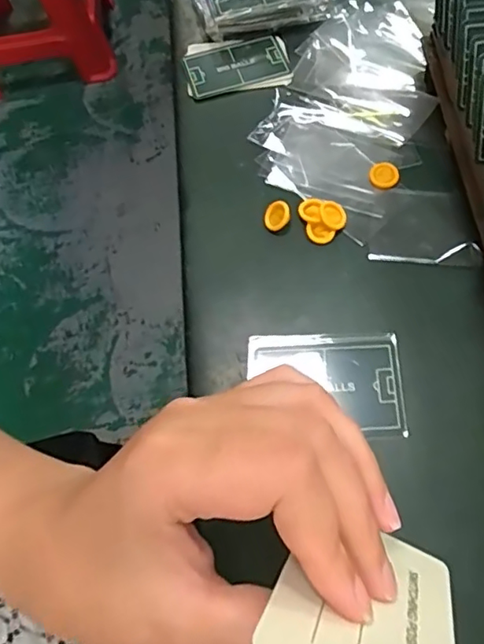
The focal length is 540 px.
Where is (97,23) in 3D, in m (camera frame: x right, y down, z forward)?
(-0.397, -0.819, 1.413)

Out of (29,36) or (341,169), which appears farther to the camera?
(29,36)

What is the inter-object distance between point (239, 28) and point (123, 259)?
0.90 m

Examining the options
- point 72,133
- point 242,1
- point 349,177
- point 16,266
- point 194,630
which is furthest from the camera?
point 72,133

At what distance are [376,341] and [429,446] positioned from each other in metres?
0.06

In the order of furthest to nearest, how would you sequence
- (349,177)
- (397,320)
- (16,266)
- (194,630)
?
(16,266) > (349,177) > (397,320) > (194,630)

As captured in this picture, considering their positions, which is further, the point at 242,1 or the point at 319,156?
the point at 242,1

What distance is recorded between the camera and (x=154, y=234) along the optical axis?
1.27m

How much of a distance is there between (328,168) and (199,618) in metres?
0.28

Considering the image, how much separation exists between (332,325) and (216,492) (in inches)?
7.27

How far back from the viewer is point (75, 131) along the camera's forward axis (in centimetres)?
142.0

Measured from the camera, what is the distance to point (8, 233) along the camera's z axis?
4.347ft

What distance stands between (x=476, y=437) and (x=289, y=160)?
0.720ft

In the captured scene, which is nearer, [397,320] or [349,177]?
[397,320]

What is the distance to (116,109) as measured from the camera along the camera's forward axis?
145.3 cm

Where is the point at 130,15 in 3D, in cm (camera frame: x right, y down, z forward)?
(-34.9, -94.7, 157.4)

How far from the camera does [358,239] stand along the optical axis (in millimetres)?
351

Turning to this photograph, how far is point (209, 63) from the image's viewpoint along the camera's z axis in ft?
1.40

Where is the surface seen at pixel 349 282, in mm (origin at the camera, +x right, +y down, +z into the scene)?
(70, -26, 341)

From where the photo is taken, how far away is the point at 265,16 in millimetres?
420

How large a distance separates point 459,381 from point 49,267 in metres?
1.11

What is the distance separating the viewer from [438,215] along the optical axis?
349 millimetres

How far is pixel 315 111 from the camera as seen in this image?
38.9 cm
